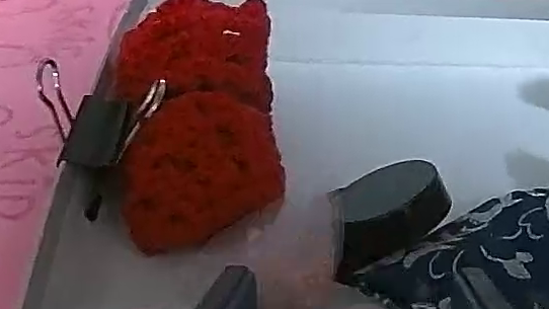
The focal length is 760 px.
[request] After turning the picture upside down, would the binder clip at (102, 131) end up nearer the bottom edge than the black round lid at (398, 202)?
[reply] Yes
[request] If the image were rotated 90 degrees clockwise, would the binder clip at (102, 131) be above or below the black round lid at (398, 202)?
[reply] Above
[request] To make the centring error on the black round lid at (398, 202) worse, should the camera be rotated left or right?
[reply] Left
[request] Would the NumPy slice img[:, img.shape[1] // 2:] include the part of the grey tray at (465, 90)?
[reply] Yes
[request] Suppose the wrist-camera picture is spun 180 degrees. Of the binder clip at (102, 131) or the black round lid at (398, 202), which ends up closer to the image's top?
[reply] The black round lid
